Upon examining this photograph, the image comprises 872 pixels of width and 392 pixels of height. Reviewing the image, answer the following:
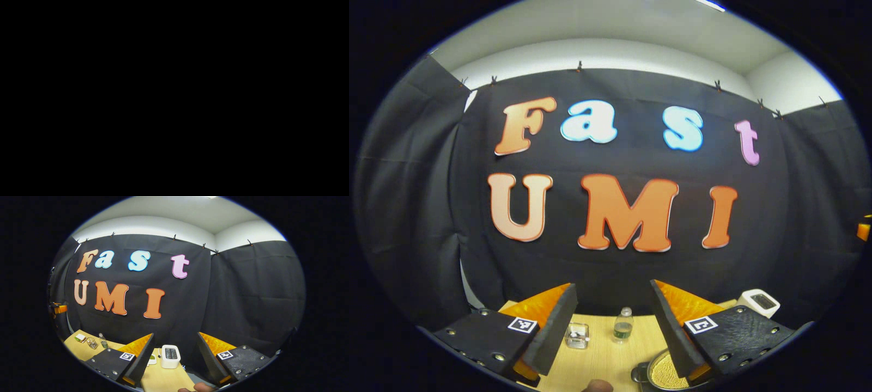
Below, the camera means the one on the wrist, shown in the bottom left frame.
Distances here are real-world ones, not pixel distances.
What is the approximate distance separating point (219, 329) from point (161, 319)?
58.5 centimetres

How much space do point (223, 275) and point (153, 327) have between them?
98.1cm

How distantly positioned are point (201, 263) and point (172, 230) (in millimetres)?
1051

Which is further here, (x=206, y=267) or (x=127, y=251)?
(x=206, y=267)

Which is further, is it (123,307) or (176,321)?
(176,321)

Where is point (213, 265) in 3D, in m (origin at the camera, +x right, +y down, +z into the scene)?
(0.504, -0.453, 1.001)

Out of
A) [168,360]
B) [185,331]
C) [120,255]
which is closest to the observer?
[168,360]

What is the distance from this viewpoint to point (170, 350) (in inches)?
21.21

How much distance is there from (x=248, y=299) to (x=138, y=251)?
1.116 m

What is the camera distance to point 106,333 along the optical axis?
646 millimetres

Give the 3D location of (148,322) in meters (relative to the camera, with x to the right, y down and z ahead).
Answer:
(-0.248, 0.286, 0.774)

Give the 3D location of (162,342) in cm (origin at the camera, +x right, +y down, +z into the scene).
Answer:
(-13.1, 57.4, 82.1)

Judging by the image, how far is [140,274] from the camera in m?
0.721

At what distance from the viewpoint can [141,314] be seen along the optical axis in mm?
752

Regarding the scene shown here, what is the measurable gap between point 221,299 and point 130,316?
3.053 feet

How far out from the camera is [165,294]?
2.597 feet

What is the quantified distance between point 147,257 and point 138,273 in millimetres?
200

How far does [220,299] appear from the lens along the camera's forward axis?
2.775ft

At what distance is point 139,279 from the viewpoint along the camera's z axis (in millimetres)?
722

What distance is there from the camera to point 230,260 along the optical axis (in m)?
0.758

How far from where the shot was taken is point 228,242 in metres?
1.207

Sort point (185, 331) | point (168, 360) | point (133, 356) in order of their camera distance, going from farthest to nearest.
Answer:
point (185, 331), point (168, 360), point (133, 356)
